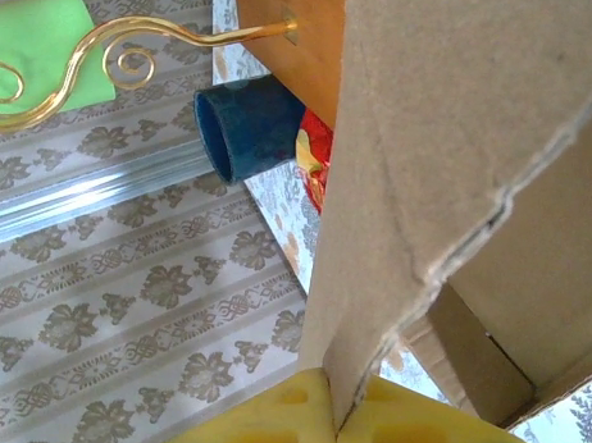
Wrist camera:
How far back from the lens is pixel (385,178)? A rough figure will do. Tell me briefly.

Close to 3 inches.

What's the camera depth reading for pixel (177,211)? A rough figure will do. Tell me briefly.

Somewhere near 31 inches.

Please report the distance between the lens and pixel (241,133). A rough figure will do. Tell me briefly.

17 inches.

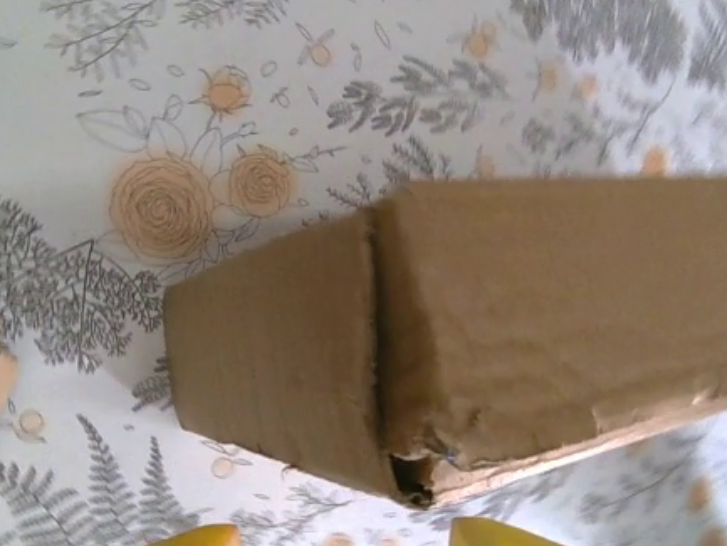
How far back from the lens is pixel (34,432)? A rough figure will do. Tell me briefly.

Close to 9 inches.

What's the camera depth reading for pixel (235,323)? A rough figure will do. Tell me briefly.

Somewhere near 7 inches.

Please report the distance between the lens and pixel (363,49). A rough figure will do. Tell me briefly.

12 inches.

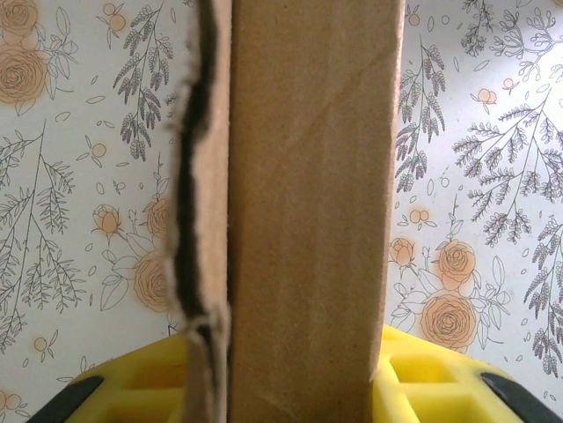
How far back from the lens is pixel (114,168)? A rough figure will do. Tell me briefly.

Close to 9 inches.

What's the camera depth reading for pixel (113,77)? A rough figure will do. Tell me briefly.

Somewhere near 9 inches.

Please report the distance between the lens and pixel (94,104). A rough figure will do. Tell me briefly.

9 inches.

